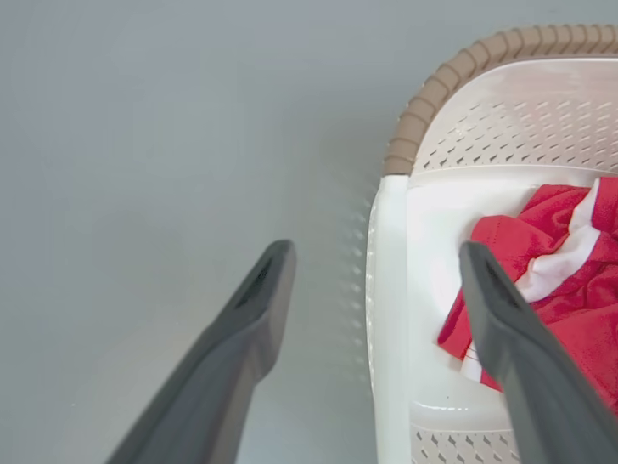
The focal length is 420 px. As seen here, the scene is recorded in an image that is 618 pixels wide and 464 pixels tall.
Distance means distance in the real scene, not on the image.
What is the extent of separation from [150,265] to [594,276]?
268 mm

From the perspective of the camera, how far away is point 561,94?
0.187 m

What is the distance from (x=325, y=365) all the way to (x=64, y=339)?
6.09 inches

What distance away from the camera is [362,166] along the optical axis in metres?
0.282

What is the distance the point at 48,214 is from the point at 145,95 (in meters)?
0.090

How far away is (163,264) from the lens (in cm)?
26.5

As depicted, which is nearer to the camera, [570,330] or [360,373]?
[570,330]

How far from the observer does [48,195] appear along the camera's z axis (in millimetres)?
259

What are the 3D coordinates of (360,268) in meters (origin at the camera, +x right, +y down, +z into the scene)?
(0.035, 0.025, 0.279)

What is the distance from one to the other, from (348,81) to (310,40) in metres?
0.037

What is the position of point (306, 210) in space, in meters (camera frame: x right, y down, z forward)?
(-0.001, -0.014, 0.277)

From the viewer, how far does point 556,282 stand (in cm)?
24.3

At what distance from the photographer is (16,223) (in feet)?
0.842

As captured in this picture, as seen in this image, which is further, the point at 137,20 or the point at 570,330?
the point at 137,20

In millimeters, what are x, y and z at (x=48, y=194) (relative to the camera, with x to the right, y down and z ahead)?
(-150, -22, 259)

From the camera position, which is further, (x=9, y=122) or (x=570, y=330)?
(x=9, y=122)

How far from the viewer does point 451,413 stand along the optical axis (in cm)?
27.7

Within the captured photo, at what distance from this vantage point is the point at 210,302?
0.876 ft

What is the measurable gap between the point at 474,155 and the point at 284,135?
12.3 cm

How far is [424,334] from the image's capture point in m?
0.278

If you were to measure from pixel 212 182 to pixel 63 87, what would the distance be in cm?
10.2
